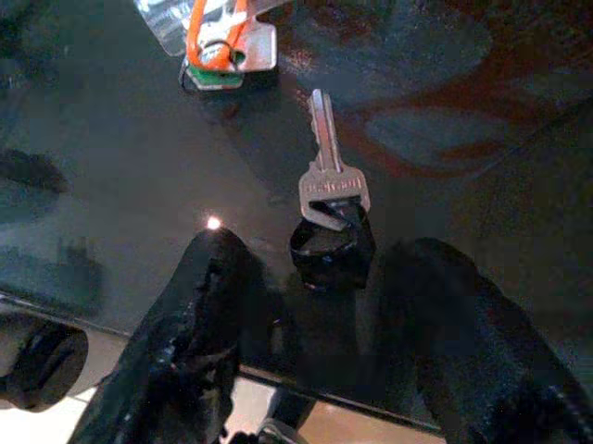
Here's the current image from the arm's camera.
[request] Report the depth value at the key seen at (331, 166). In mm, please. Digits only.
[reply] 103
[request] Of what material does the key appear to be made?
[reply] Silver-coloured metal.
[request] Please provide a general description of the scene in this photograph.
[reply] A key attached to a black loop lies on a dark, glossy surface between two black gripper fingers. Near the top, a clear plastic item lies beside an orange clip or loop and a small green-edged piece. Light and reddish reflections are visible on the surface.
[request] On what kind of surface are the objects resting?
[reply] A dark, glossy tabletop.
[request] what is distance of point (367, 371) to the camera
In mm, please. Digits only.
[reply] 98
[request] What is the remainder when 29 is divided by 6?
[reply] The remainder is 5.
